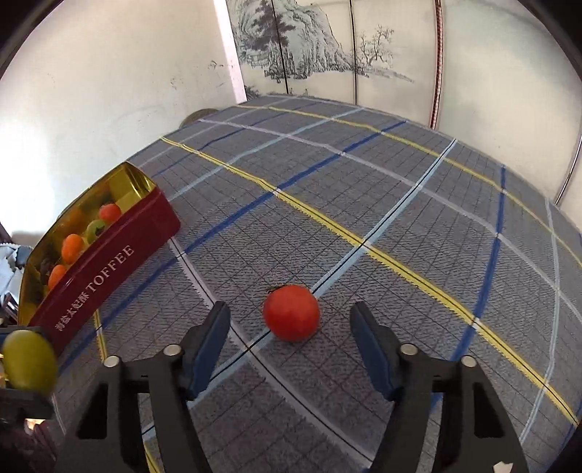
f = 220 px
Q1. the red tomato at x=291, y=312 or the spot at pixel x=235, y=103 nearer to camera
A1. red tomato at x=291, y=312

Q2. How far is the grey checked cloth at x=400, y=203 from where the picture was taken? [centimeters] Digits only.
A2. 18.9

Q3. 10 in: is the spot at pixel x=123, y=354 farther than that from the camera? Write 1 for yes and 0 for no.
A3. 0

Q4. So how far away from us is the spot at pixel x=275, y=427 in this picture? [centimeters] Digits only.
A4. 9.1

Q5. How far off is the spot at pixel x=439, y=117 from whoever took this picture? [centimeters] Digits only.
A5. 49.8

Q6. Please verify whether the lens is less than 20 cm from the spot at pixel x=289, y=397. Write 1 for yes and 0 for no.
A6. 1

